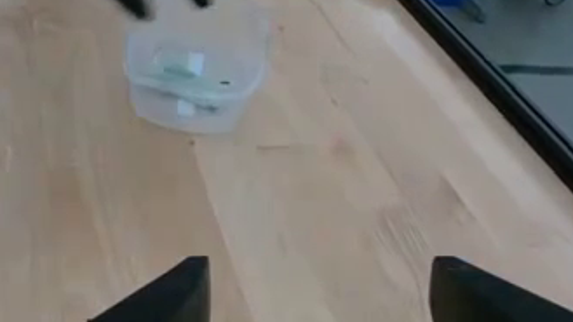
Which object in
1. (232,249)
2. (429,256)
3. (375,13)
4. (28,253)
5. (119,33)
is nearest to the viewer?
(28,253)

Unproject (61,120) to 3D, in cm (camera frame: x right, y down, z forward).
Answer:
(-14.9, -2.6, 36.7)

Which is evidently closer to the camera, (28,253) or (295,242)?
(28,253)

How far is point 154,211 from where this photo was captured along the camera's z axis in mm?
331

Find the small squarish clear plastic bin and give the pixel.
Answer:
(197,72)

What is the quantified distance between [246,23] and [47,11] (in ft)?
0.559

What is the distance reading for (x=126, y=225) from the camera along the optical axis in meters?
0.318

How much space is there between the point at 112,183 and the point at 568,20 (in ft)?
11.084

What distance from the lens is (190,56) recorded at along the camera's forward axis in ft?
1.453

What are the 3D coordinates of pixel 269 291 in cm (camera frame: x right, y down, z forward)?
(-1.0, 7.3, 31.2)

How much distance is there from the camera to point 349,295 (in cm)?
32.5

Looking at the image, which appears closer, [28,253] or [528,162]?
[28,253]

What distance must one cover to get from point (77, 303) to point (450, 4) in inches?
111.77

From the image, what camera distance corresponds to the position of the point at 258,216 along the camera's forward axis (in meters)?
0.352

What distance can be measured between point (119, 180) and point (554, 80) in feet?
8.544

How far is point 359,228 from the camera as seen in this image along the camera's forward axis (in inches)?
14.51

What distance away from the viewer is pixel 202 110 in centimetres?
38.8

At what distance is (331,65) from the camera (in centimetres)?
51.3
